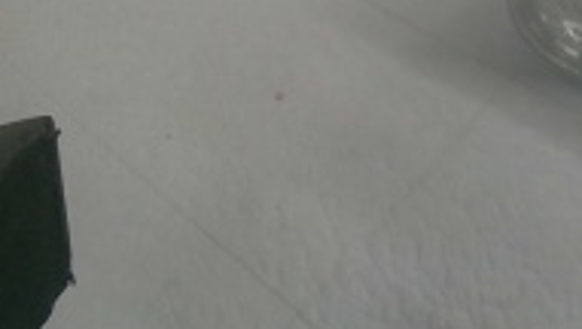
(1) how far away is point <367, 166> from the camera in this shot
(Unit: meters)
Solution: about 0.183m
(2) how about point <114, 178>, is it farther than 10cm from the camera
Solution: yes
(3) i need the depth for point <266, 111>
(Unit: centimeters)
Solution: about 19.9cm
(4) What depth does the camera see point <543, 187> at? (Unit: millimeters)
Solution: about 172mm
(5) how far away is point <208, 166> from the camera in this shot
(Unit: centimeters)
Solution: about 19.0cm
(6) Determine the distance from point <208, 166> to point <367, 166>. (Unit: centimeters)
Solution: about 4.5cm
